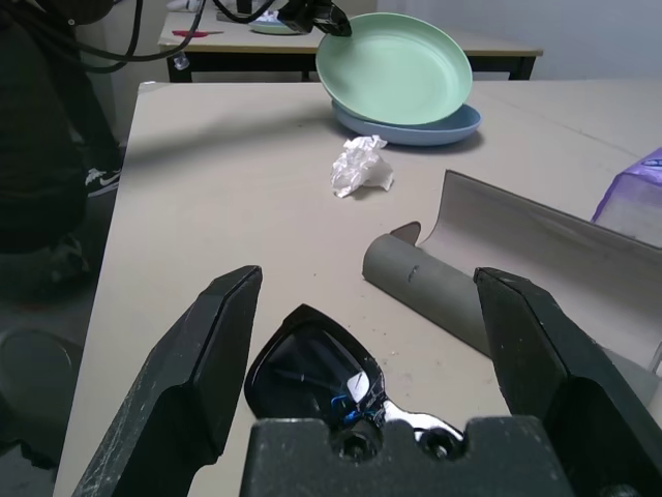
more remote of the point at column 397, row 289 and the point at column 214, row 119: point at column 214, row 119
the point at column 286, row 286 to the point at column 65, row 320 straight line (centimetres): 119.5
the point at column 65, row 320 distance from viewpoint (centimetres): 115.9
